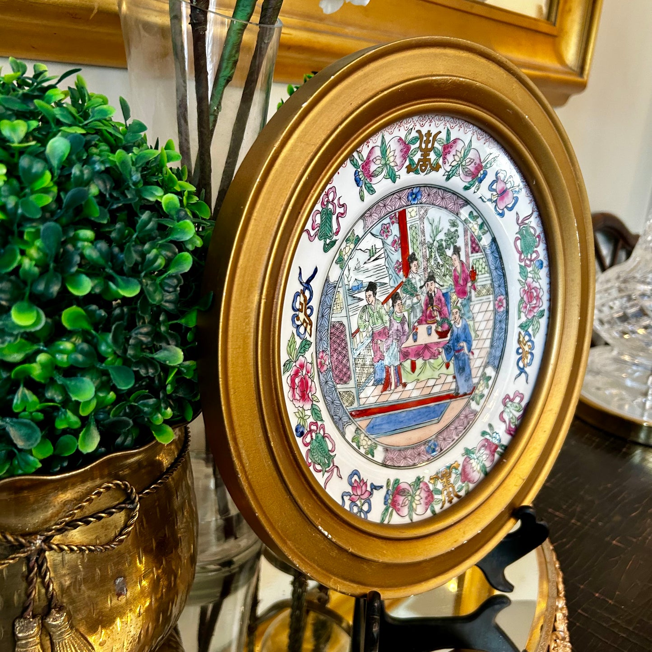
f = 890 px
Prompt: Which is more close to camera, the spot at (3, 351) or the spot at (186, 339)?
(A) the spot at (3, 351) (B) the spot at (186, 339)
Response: (A) the spot at (3, 351)

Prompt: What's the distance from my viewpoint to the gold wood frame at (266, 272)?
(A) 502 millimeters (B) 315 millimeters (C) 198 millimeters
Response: (A) 502 millimeters

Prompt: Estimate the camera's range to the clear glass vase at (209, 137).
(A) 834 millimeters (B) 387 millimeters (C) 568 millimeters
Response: (C) 568 millimeters

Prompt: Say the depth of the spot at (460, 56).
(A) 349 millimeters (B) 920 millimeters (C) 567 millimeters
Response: (C) 567 millimeters

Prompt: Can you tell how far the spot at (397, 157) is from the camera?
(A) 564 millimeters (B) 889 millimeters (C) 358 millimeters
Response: (A) 564 millimeters

